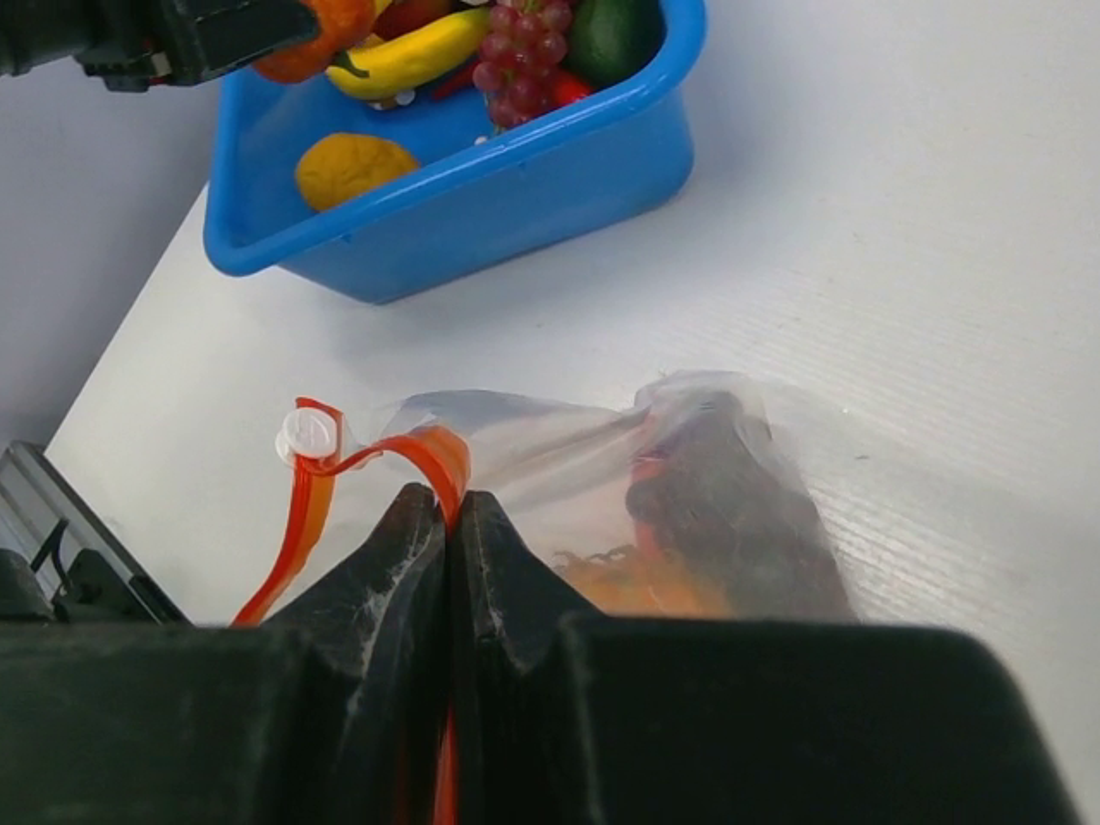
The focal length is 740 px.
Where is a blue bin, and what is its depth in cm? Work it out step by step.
Pixel: (509, 193)
Edges: (209, 204), (686, 123)
Size in pixels = √((686 − 209)² + (204 − 123)²) = 484 px
True size ≈ 29.0 cm
Distance = focal length × true size / size in pixels = 740 × 29.0 / 484 = 44.3 cm
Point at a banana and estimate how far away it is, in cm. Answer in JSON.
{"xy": [397, 64], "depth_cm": 53.7}
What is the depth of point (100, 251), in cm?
71.0
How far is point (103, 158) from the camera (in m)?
0.676
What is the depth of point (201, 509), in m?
0.569
